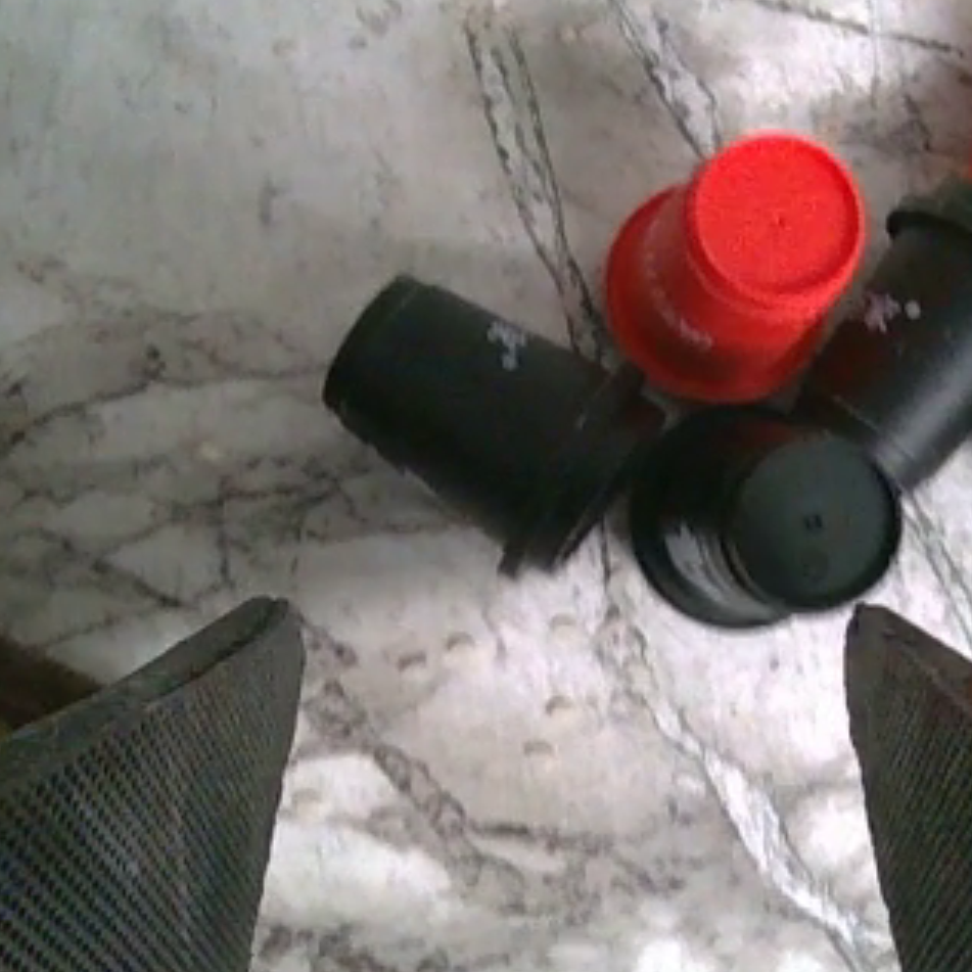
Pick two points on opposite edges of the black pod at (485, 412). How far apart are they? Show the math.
Physical span ~ 4.3 cm
Edge pixels: (356, 322), (608, 498)
Span in the image = sqrt((608 - 356)**2 + (498 - 322)**2) = 307 px
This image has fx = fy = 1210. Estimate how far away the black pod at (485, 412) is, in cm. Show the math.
Distance from the camera = focal length * physical span / span in the image = 1210 * 4.3 / 307 = 16.9 cm
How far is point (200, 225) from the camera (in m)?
0.188
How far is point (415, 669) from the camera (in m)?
0.189
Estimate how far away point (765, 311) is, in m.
0.163
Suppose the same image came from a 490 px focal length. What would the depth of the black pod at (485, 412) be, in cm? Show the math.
Distance from the camera = focal length * physical span / span in the image = 490 * 4.3 / 307 = 6.9 cm
